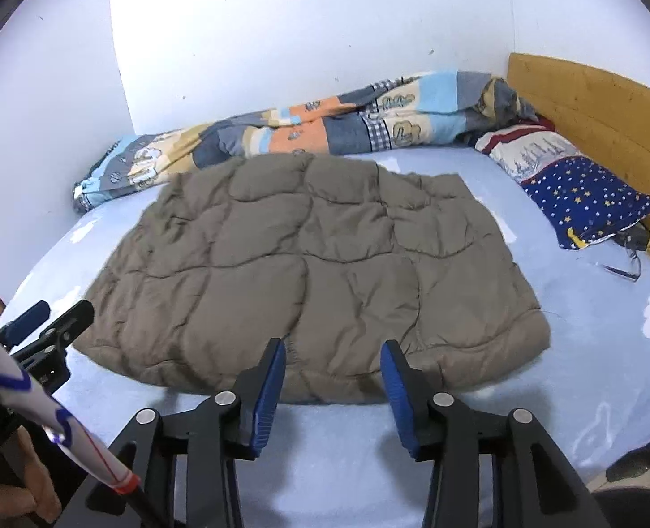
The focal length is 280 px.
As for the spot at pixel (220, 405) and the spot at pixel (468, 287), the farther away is the spot at pixel (468, 287).
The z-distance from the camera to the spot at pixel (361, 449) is 0.195m.
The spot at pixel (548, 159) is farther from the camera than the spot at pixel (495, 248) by 0.253m.
